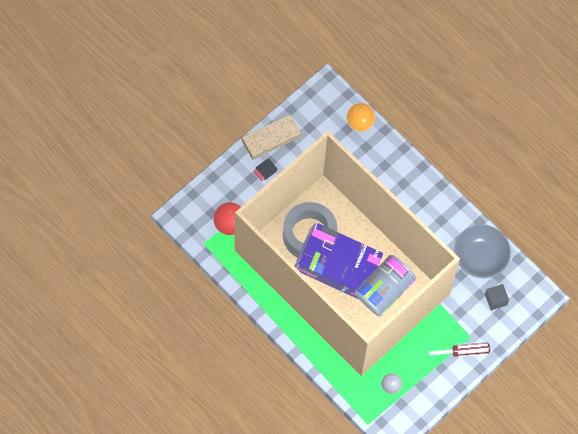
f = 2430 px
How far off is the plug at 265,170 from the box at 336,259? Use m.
0.29m

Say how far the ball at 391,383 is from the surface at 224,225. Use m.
0.48m

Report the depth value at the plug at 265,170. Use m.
5.14m

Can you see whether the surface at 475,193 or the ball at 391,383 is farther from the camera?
The surface at 475,193

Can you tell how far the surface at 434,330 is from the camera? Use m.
5.04m

